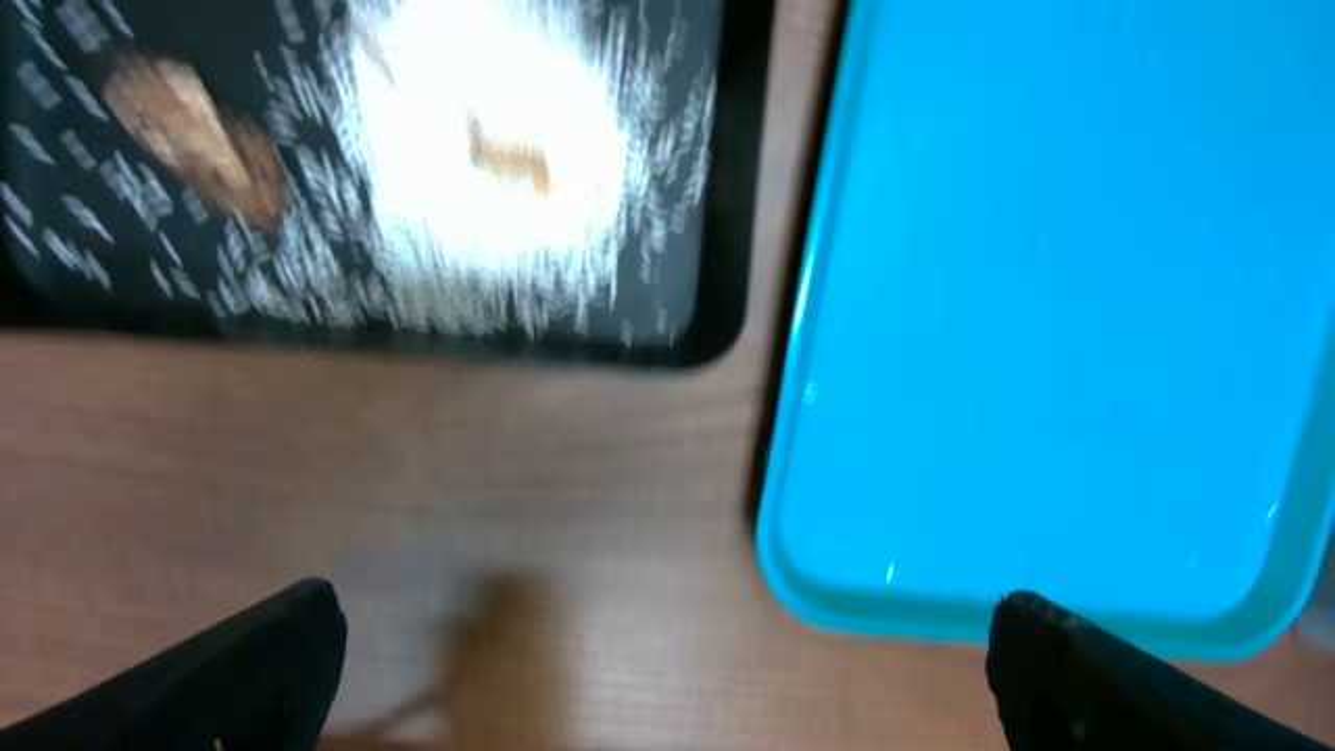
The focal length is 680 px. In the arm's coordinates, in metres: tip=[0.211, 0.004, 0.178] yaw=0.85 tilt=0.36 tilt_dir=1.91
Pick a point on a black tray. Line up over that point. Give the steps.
Black tray: pixel (71, 305)
Where the gripper would land: (585, 391)
Error right in the image ≈ -0.183 m
Error up in the image ≈ 0.037 m
Image right, in the arm's axes = (cos(yaw), sin(yaw)) = (cos(0.85), sin(0.85)) = (0.660, 0.751)
Image up, in the arm's axes = (-sin(yaw), cos(yaw)) = (-0.751, 0.660)
Move = error right · image right + error up · image up = -0.183 · (0.660, 0.751) + 0.037 · (-0.751, 0.660) = (-0.149, -0.113) m
New position = tip + move = (0.211, 0.004) + (-0.149, -0.113) = (0.062, -0.109) m
Distance to move = √((-0.149)² + (-0.113)²) = 0.187 m
Lined up before moving (within 0.02 m)? 0.187 ≥ 0.02, so no
